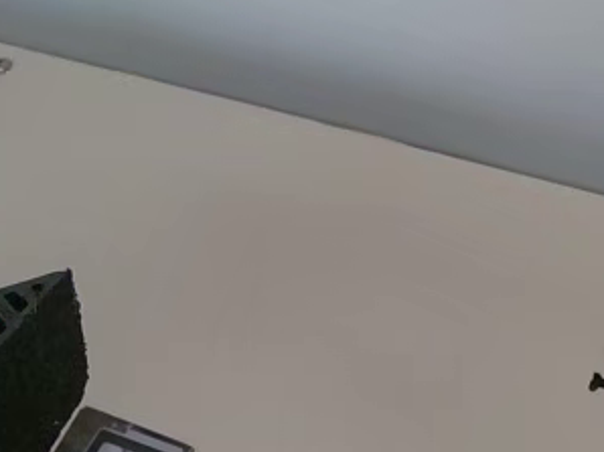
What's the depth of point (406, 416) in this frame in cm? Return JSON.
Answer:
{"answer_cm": 34.9}
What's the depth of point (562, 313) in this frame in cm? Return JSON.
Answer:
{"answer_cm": 36.5}
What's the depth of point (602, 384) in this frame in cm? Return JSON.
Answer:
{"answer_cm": 33.8}
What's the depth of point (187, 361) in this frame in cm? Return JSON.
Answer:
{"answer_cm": 38.8}
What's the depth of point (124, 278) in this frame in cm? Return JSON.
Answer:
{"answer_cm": 42.5}
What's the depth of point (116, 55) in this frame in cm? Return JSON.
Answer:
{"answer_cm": 58.8}
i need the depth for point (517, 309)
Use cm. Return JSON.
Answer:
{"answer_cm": 37.1}
